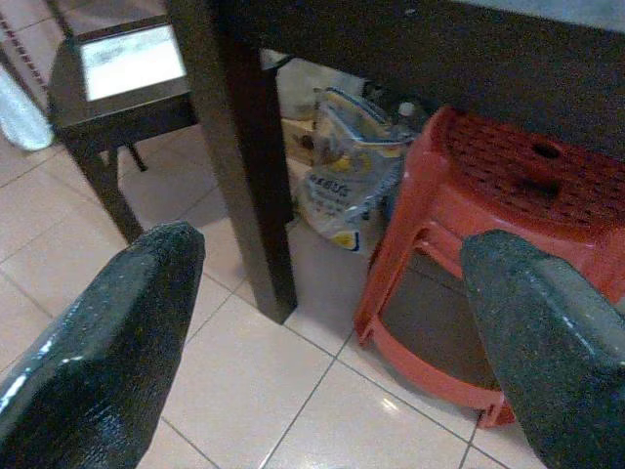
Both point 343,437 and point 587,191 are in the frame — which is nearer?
point 587,191

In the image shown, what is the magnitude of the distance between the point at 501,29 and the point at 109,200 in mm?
731

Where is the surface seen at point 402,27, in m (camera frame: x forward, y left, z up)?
(0.261, -0.059, 0.134)

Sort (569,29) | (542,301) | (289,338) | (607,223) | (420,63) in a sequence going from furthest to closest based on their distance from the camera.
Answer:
(289,338) > (607,223) > (420,63) > (569,29) > (542,301)

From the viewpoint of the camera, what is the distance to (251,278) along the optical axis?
752mm

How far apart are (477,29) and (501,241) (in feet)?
0.651

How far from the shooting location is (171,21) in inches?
15.08

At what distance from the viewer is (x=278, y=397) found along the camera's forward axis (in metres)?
0.748

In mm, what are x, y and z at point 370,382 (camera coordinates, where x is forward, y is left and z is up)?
(758, -110, -292)

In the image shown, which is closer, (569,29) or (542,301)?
(542,301)

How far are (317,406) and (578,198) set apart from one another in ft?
1.819

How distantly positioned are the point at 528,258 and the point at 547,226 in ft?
1.209

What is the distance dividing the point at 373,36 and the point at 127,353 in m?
0.276

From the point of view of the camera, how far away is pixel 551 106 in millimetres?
241

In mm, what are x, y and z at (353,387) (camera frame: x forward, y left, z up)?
(755, -76, -300)

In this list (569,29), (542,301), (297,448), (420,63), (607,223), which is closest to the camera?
(542,301)

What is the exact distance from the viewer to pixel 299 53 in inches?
13.25

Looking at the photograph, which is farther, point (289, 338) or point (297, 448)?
point (289, 338)

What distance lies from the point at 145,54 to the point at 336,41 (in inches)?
24.76

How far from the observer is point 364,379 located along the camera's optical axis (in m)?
0.763

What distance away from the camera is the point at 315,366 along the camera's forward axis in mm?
783

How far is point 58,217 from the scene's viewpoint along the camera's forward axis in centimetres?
108.9

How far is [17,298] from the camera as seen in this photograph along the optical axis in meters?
0.915
